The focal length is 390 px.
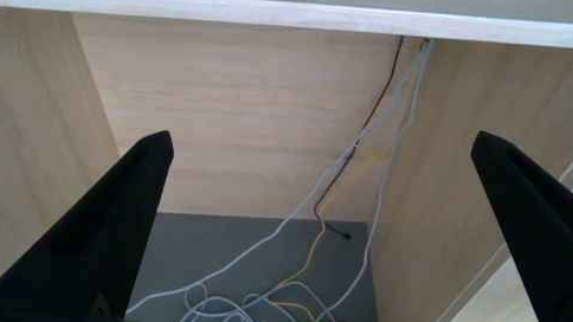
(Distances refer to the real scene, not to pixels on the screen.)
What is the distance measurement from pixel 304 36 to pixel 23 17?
502 mm

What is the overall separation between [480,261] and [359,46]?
0.476 meters

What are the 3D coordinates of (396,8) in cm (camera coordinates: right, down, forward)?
(7.5, -10.2, 26.5)

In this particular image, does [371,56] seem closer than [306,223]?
Yes

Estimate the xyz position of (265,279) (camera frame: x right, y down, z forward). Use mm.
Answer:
(-56, 344, 1149)

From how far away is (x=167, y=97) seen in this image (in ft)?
3.110

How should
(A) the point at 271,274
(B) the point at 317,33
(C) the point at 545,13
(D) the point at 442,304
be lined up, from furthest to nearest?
1. (A) the point at 271,274
2. (B) the point at 317,33
3. (D) the point at 442,304
4. (C) the point at 545,13

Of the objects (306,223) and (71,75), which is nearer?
(71,75)

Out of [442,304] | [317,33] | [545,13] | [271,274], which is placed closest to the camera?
[545,13]

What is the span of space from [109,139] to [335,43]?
0.609m

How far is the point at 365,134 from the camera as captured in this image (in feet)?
3.278

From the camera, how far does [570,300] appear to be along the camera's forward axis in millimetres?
84

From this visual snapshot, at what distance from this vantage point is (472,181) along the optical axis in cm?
62.1

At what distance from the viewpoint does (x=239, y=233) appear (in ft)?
4.070

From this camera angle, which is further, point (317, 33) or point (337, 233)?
point (337, 233)

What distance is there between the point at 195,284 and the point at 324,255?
38.4 centimetres

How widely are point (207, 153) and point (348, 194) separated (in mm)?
426

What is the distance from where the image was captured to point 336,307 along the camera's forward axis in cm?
110.5

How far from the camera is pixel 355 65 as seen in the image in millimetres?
860

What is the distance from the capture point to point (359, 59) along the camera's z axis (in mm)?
849

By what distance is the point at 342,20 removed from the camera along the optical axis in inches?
10.51

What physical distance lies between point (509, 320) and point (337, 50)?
59.2cm

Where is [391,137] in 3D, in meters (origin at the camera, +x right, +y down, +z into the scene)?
(0.270, -0.057, 1.003)
